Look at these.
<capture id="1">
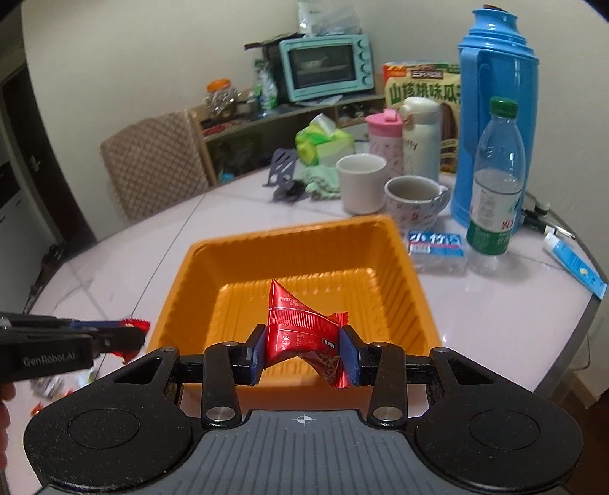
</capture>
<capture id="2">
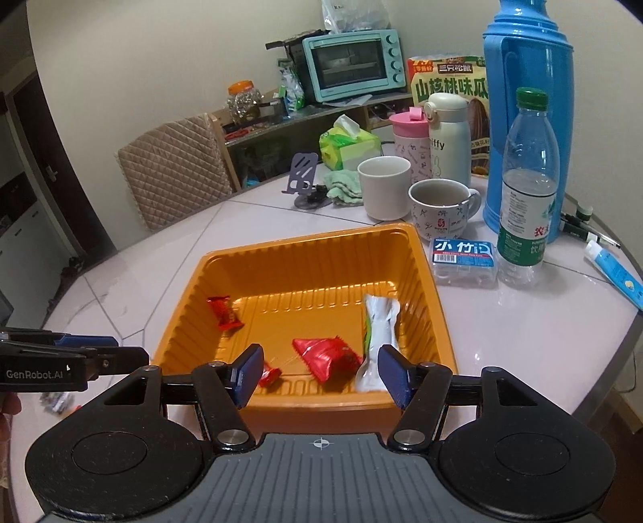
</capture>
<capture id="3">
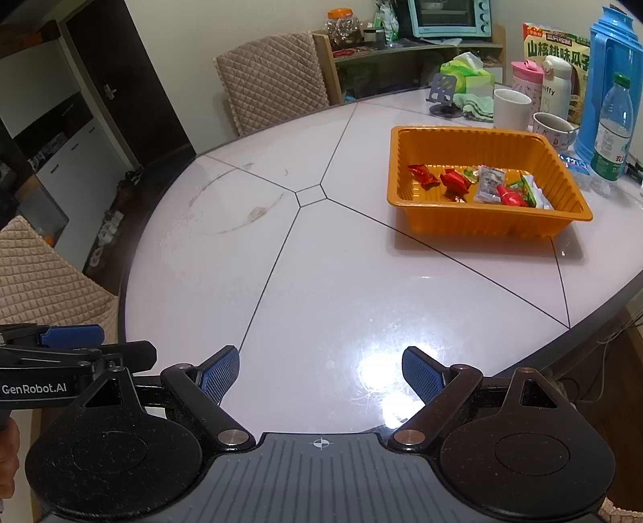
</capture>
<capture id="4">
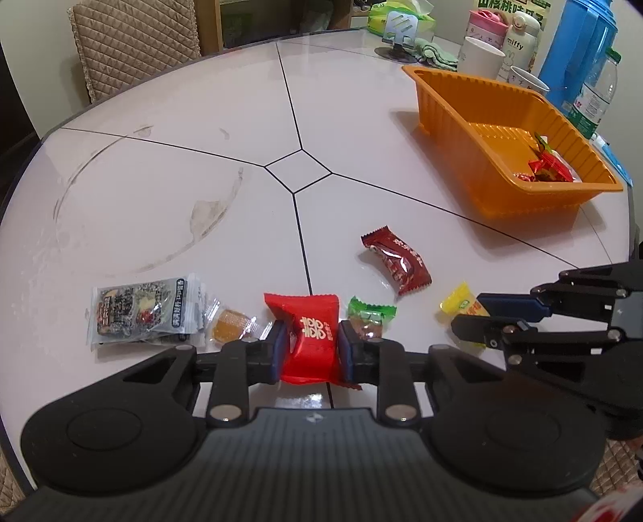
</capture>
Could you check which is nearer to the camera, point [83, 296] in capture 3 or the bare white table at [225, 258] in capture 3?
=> The bare white table at [225, 258] in capture 3
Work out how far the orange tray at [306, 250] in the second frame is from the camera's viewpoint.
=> Roughly 36.0cm
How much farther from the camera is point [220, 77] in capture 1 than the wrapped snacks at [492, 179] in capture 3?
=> 75.2cm
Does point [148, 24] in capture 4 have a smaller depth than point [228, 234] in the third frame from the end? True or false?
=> False
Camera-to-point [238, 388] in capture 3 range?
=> Roughly 31.0cm
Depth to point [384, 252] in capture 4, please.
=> Roughly 20.7cm
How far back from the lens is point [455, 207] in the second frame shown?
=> Roughly 34.5cm
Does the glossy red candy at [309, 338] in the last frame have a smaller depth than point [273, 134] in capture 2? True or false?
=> True
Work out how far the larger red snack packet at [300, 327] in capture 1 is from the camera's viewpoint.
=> Roughly 13.3cm
